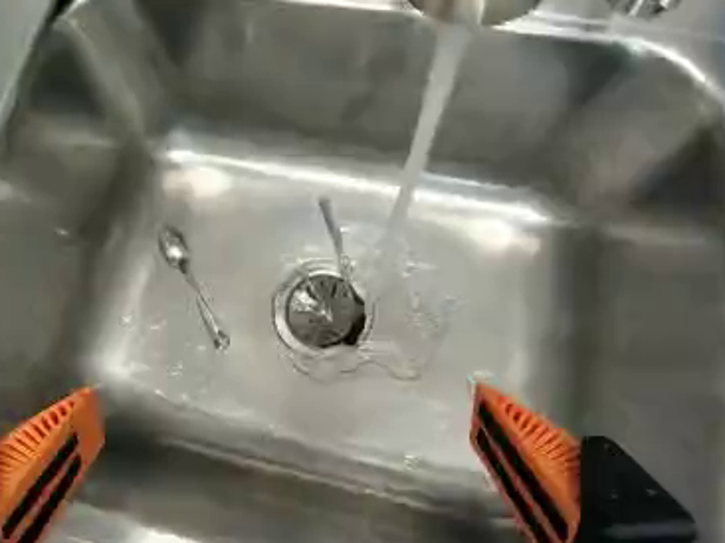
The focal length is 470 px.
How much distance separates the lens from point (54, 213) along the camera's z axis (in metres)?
0.395

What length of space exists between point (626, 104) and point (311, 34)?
264mm

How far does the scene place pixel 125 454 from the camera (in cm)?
41.5

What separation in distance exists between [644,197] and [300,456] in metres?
0.401

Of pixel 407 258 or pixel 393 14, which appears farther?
pixel 407 258

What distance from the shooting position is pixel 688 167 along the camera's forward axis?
0.411m

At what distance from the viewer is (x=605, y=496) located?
0.407ft

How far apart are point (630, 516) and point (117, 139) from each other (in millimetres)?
515

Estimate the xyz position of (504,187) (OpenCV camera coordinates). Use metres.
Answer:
(0.149, -0.091, 0.548)

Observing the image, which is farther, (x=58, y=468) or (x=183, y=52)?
(x=183, y=52)

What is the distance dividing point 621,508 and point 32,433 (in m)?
0.161

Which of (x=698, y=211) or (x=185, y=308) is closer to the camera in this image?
(x=698, y=211)

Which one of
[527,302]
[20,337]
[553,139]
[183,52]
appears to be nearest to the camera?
[20,337]

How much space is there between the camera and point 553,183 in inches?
20.66

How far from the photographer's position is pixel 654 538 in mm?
117

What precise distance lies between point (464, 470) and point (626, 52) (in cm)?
39.1

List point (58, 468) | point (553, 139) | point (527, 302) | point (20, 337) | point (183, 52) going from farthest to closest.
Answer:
point (527, 302), point (553, 139), point (183, 52), point (20, 337), point (58, 468)

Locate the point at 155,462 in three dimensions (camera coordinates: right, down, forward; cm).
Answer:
(-19.9, 18.5, 42.3)

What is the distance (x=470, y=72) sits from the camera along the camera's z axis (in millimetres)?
430

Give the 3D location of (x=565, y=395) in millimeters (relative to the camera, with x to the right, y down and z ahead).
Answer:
(192, 121, 492)

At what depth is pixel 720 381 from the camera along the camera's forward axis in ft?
1.118

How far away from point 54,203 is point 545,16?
43.8cm

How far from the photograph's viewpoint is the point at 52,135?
0.371m
